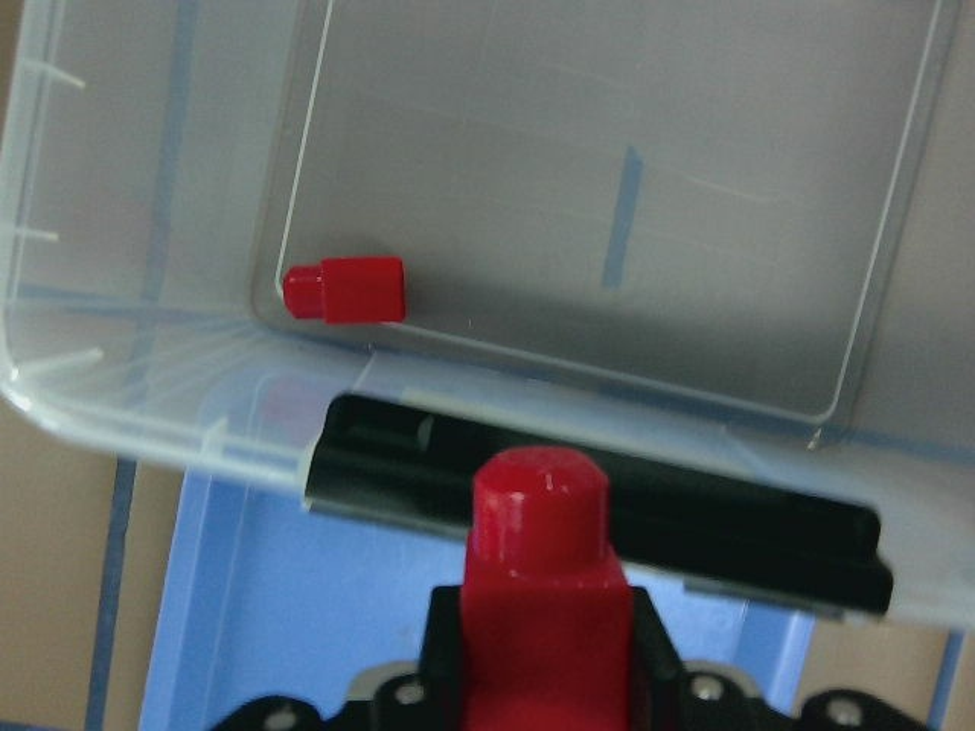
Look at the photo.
[request] I need the length of the small red plastic block at <357, 290>. Tell me briefly.
[reply] It's about 2.3 inches long.
[request] Can I get the width of the small red plastic block at <357, 290>? Tell me briefly.
[reply] The small red plastic block at <357, 290>: about 1.2 inches.
